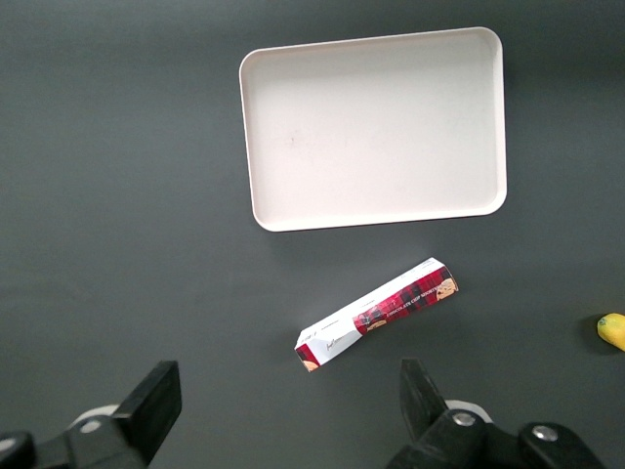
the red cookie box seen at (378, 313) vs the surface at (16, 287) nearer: the red cookie box seen at (378, 313)
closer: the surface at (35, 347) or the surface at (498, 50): the surface at (498, 50)
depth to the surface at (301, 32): 54.8 cm
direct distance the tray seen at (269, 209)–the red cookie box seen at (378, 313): 22.4 cm
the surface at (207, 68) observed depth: 56.1 cm
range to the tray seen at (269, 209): 57.9 cm
